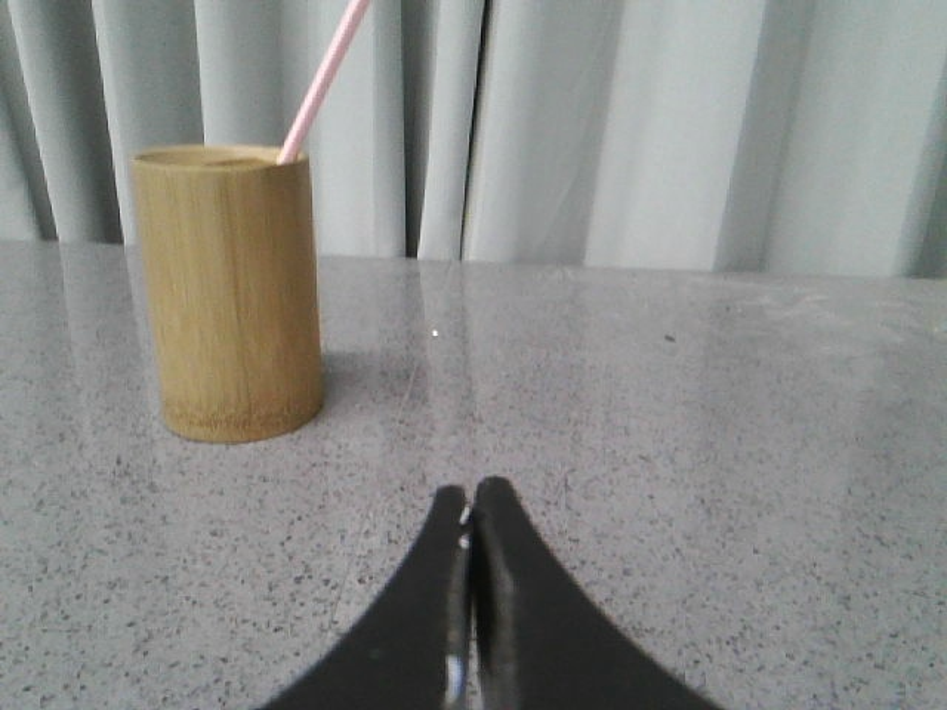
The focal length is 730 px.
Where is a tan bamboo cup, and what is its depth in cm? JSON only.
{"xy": [225, 215], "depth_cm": 30.9}
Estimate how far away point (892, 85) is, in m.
0.627
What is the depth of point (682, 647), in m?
0.236
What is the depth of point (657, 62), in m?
0.646
